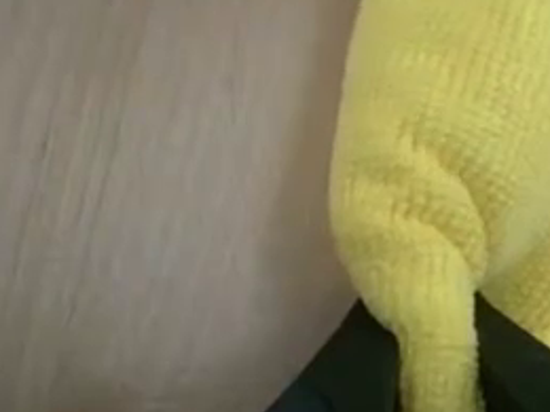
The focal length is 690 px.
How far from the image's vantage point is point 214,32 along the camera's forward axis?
0.10m

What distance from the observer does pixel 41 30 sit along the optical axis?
93 mm

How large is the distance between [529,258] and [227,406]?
0.169 ft

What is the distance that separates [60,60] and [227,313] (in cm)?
4.0

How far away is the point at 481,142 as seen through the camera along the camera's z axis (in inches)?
3.70

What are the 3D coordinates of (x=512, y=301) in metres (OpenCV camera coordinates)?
(0.038, 0.015, 0.105)

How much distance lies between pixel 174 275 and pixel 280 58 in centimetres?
3.6

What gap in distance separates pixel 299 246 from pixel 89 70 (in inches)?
1.45

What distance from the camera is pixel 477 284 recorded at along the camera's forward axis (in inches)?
3.65

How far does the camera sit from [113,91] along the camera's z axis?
0.09m

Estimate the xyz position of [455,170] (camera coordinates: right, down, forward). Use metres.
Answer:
(0.026, -0.005, 0.094)

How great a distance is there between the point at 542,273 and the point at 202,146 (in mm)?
57

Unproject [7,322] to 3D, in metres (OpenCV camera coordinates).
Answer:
(-0.031, 0.014, 0.084)

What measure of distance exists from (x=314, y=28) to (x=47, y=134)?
0.139 feet

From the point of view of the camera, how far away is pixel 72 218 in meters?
0.09

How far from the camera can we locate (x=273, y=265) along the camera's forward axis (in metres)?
0.10

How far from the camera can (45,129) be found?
90 millimetres

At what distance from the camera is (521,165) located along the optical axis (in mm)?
95
